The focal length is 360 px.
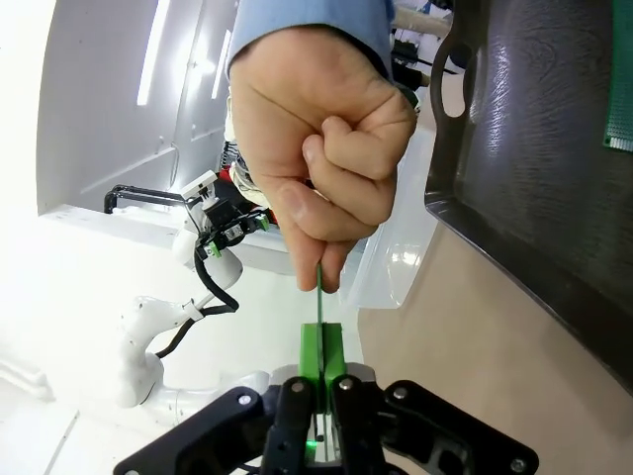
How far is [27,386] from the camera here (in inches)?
91.02

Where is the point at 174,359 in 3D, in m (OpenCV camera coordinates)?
(-0.933, 0.745, 2.131)

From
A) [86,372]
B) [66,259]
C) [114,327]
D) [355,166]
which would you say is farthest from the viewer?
[86,372]

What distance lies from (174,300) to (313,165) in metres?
1.970

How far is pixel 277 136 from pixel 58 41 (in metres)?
2.186

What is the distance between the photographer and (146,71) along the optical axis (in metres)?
2.662

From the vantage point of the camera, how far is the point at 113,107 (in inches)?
91.65

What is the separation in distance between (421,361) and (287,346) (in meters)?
1.664

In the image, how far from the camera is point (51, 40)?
1.329m

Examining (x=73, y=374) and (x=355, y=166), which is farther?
(x=73, y=374)

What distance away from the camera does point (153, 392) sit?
2.622 feet

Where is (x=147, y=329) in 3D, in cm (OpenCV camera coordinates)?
(-41.0, 20.1, 78.3)

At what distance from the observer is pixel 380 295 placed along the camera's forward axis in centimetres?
56.3

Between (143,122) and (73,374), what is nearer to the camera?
(73,374)

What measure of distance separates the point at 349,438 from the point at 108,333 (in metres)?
2.487

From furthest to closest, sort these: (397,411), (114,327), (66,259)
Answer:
(114,327) → (66,259) → (397,411)

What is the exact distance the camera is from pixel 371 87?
0.160 metres

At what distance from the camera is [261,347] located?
2.058 meters

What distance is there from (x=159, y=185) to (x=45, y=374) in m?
2.414

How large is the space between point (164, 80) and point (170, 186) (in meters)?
1.410

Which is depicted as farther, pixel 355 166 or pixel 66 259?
pixel 66 259

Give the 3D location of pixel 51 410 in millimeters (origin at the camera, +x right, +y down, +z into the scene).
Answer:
(-2425, 1503, 2364)

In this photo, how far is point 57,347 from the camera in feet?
7.065
